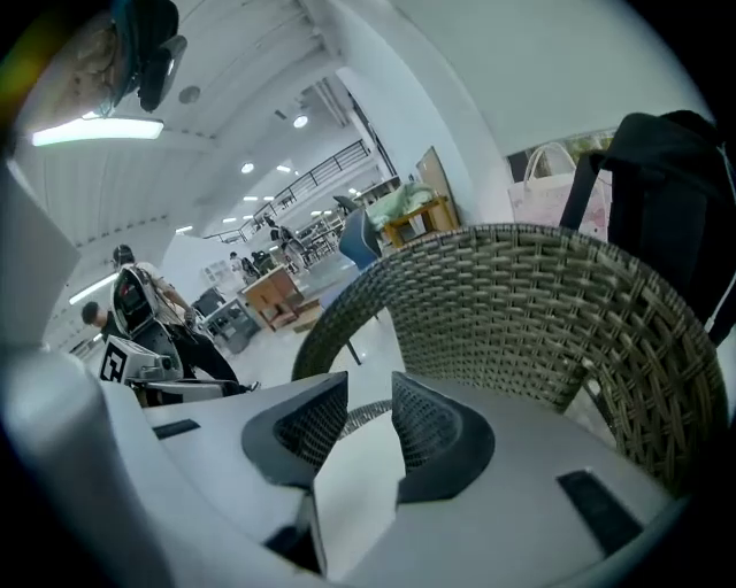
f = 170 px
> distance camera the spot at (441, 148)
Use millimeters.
778
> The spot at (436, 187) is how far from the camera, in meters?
1.183
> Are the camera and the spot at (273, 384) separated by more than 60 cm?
yes
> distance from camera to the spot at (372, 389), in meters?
0.832
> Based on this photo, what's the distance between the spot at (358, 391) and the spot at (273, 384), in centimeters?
89.9
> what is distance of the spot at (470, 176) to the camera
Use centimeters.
66.5
